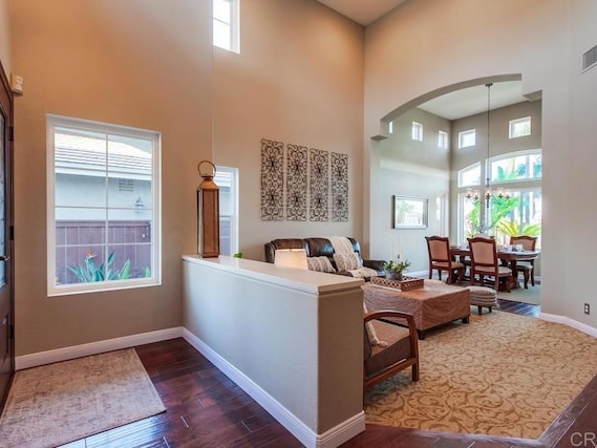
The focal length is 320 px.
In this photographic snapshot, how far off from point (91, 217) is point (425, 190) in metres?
7.74

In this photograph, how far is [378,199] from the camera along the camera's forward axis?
681cm

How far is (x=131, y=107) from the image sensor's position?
3.36 metres

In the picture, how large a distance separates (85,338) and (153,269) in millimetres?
892

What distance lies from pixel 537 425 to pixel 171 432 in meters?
2.34

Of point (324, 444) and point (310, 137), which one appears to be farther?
point (310, 137)

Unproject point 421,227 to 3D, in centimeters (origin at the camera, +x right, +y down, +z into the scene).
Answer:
(324, 8, 838)

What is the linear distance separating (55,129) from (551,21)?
6.09m

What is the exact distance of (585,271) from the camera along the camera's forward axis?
151 inches

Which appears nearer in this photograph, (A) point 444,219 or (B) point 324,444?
(B) point 324,444

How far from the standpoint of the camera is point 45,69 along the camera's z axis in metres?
2.95

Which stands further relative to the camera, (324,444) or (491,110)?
(491,110)

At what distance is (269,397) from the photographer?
2.17 meters

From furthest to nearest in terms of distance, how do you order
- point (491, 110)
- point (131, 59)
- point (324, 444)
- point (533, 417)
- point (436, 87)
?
point (491, 110) > point (436, 87) > point (131, 59) > point (533, 417) > point (324, 444)

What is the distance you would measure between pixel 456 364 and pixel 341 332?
1.79 m

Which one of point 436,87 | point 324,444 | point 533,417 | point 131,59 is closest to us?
point 324,444

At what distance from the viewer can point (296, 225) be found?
5.72 metres

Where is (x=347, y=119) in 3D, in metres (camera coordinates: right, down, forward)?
(1.01, -2.13, 6.48)

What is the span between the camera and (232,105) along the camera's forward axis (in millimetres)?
4967

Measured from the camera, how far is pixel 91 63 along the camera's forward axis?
10.4ft

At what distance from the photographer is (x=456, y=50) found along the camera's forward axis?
207 inches

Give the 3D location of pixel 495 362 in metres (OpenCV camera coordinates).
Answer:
(1.87, 1.31, 3.01)

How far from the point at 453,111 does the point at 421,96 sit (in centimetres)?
364
